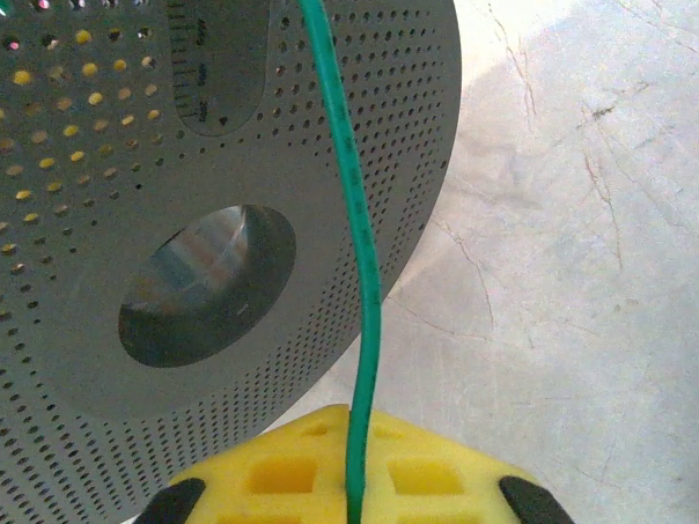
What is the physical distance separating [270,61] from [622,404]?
16.8cm

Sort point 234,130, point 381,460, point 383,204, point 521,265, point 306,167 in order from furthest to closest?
point 521,265 > point 383,204 > point 306,167 > point 234,130 > point 381,460

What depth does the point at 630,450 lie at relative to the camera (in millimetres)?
163

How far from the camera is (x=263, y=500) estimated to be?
5.9cm

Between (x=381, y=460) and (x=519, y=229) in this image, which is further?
(x=519, y=229)

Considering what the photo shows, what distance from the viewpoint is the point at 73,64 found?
65 mm

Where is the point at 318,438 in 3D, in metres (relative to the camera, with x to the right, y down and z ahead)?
(-0.005, 0.030, 0.076)

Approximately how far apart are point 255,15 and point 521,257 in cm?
15.2

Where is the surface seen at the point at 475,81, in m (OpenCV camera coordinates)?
(0.062, -0.090, 0.225)

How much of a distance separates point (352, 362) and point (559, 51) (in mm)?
175

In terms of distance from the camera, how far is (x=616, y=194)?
187 mm

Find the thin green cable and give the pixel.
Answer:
[367,259]

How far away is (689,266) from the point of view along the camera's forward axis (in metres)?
0.171

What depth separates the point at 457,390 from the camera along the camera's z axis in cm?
19.0

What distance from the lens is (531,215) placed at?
0.198 metres

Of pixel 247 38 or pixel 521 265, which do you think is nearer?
pixel 247 38

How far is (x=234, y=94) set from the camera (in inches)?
3.34

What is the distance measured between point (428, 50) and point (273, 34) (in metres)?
0.053
